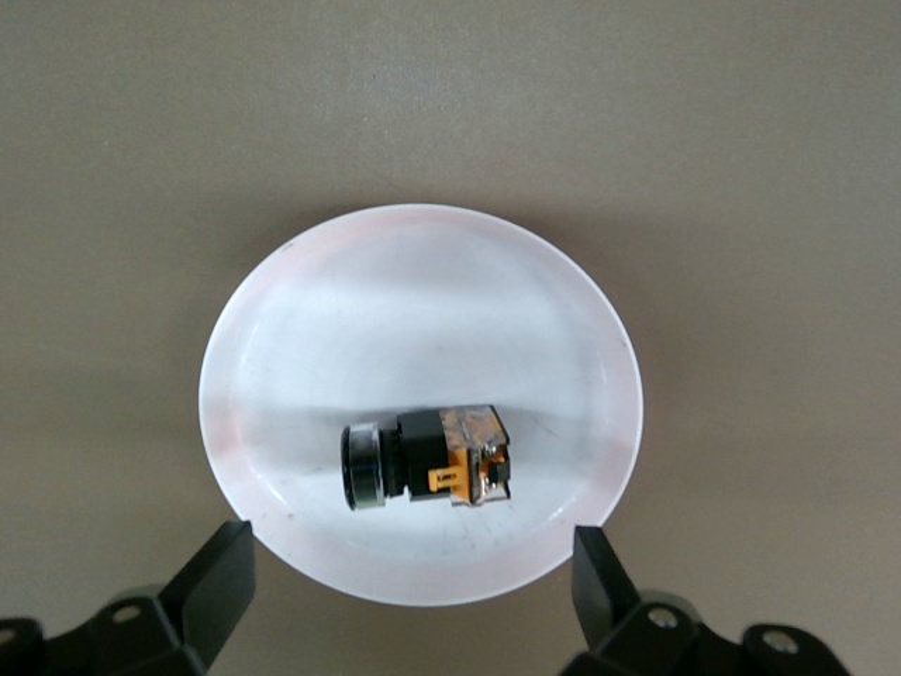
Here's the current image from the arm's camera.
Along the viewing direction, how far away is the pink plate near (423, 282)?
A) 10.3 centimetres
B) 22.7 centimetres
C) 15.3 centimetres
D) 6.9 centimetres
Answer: B
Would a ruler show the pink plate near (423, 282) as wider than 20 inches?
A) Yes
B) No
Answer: B
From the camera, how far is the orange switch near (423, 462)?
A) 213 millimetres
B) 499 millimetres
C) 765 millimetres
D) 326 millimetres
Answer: A
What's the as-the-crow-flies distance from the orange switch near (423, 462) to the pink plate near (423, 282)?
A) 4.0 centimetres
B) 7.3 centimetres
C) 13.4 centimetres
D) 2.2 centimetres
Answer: B
